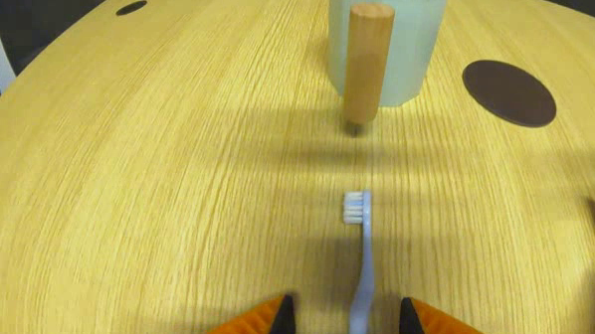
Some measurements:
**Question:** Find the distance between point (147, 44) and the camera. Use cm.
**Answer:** 34.4cm

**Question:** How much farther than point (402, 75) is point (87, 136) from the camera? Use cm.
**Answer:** 4.6cm

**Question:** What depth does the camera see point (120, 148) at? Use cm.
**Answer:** 23.9cm

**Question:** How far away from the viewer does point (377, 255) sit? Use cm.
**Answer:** 16.8cm

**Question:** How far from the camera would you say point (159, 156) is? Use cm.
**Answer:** 23.0cm

